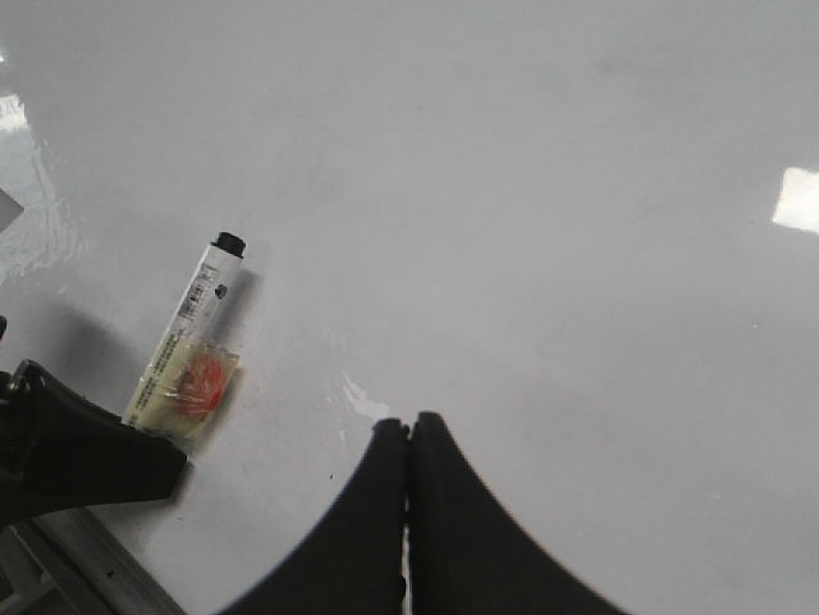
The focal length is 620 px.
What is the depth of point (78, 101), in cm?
42.9
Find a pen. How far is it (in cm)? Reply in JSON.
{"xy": [205, 292], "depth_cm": 29.6}
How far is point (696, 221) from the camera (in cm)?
22.5
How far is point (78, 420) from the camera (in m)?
0.24
